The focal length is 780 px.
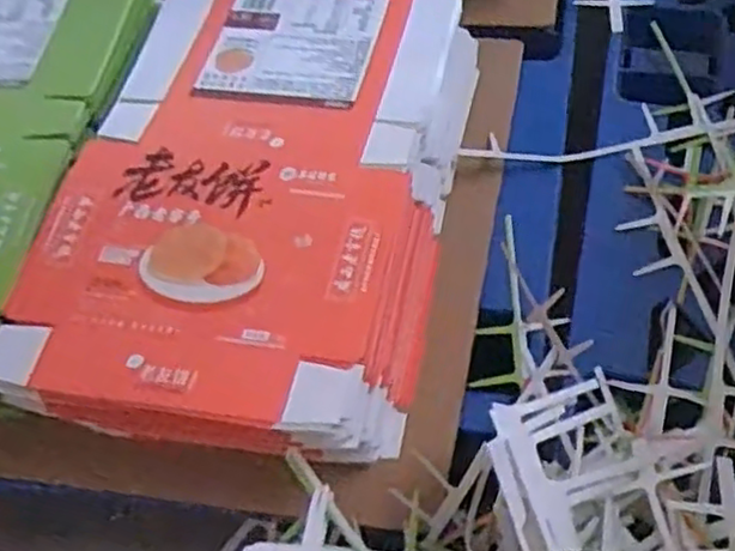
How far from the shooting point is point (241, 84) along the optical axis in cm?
74.8

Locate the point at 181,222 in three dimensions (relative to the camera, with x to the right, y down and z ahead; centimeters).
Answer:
(-14.6, -4.5, 67.5)

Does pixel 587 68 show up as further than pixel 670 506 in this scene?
Yes

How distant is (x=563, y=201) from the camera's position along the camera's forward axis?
78.4 cm

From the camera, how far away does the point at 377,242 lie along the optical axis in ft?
2.107

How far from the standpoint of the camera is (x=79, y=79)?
79.7 centimetres

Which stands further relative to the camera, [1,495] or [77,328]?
[1,495]

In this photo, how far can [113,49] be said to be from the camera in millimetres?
821

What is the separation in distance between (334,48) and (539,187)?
9.71 inches

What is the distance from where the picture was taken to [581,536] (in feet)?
1.952

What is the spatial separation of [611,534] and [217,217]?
1.321 ft

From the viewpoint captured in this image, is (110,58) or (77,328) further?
(110,58)

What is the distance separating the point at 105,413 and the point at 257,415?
12.7 centimetres

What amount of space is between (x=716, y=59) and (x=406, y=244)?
0.460 metres

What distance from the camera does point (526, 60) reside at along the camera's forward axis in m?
0.885

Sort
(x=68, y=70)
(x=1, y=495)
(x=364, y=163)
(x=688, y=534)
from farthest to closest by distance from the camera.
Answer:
(x=1, y=495) → (x=68, y=70) → (x=364, y=163) → (x=688, y=534)

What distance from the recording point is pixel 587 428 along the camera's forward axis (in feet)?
2.093

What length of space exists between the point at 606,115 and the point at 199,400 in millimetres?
502

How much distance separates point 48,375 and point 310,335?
235 millimetres

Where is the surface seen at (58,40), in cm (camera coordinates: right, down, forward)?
(-29.4, -23.2, 81.9)

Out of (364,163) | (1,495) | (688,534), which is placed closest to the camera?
(688,534)

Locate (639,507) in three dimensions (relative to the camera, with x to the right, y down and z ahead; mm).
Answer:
(217, 185, 609)

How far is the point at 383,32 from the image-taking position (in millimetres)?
749
